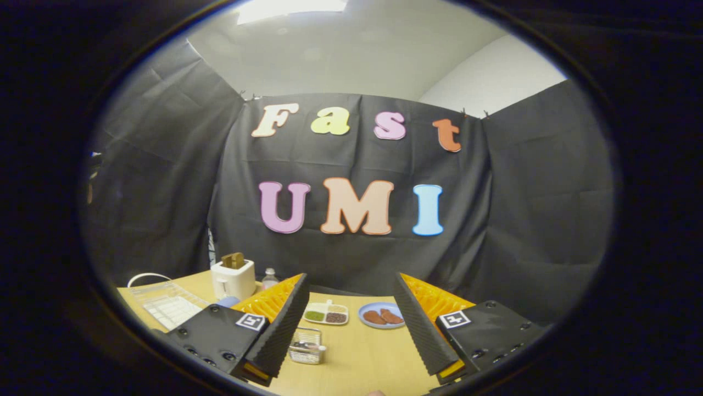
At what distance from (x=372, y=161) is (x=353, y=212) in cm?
32.9

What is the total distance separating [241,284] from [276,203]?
1.816 ft

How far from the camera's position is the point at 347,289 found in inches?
33.54

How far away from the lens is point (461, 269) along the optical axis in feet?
2.519

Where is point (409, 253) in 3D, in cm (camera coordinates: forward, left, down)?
(84.6, -26.9, 27.5)

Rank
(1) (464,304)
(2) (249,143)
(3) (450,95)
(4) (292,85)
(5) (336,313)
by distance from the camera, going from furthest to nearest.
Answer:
(4) (292,85)
(3) (450,95)
(2) (249,143)
(5) (336,313)
(1) (464,304)

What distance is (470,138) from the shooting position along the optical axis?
0.895 m

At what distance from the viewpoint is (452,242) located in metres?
0.815

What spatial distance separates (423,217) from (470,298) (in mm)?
633

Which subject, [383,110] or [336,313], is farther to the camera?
[383,110]

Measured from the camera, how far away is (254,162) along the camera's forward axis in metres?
0.962

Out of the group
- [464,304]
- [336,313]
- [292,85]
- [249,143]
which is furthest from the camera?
[292,85]

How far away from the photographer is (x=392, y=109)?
1.001 m

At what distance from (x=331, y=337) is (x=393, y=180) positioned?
0.861m

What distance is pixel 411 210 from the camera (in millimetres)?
901

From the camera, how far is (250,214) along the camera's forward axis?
3.003 feet

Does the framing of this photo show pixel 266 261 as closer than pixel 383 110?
Yes

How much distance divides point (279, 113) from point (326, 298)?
1306mm

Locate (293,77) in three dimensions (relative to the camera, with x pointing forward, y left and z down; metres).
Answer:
(1.499, 0.730, -1.718)

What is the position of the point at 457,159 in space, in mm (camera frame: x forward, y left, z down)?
(915, -601, -309)

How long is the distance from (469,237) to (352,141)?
2.942 ft

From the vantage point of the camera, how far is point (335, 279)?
864 mm

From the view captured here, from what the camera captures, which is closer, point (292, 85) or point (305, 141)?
point (305, 141)
